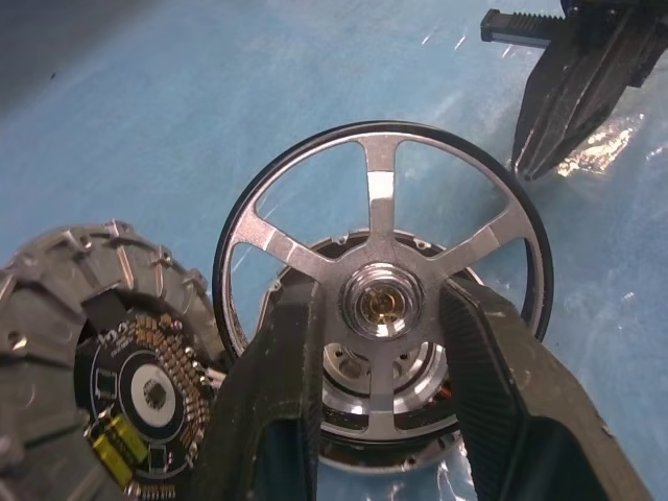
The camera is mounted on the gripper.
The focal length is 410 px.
<question>Of point (183, 391) and point (599, 282), which lies nearer to the camera?</question>
<answer>point (183, 391)</answer>
<question>If I'm looking through this camera, how far away is point (370, 60)? A rough figure will do.</question>
<answer>302 mm</answer>
<question>Tell me the distance between the camera and point (603, 69). A rough figure will do.</question>
<answer>153 mm</answer>
<question>How far away from the viewer does point (247, 63) sit? A rough figure will do.</question>
<answer>320 mm</answer>
<question>Point (468, 271): less than 200 mm from camera? Return a boolean.</question>
<answer>true</answer>
